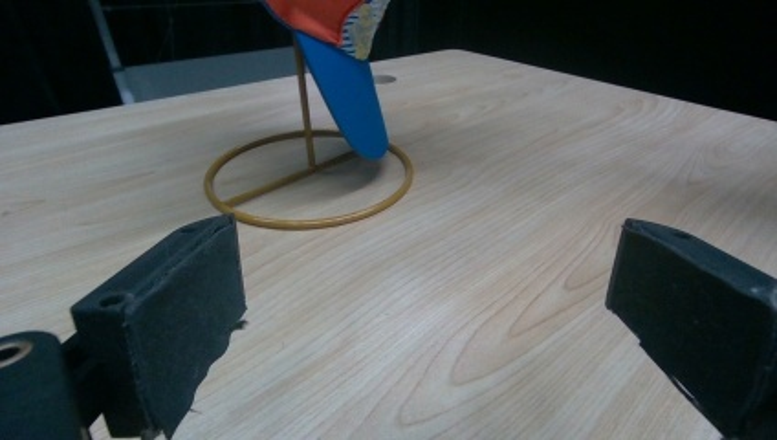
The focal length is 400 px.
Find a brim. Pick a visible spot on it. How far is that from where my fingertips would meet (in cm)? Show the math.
Where the fingertips would meet: pixel (422, 246), depth ≈ 11.4 cm
Brim: pixel (341, 74), depth ≈ 24.9 cm
Forward = object depth - fingertip depth = 24.9 - 11.4 = 13.5 cm
Right of the fingertips ≈ -3.9 cm
Down from the fingertips ≈ -9.9 cm
Total distance = √(forward² + right² + down²) = √(13.5² + (-3.9)² + (-9.9)²) = 17.2 cm
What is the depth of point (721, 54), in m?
0.873
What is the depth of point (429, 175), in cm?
31.8
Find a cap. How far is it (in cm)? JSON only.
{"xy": [332, 24], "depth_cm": 23.6}
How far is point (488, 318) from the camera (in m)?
0.194
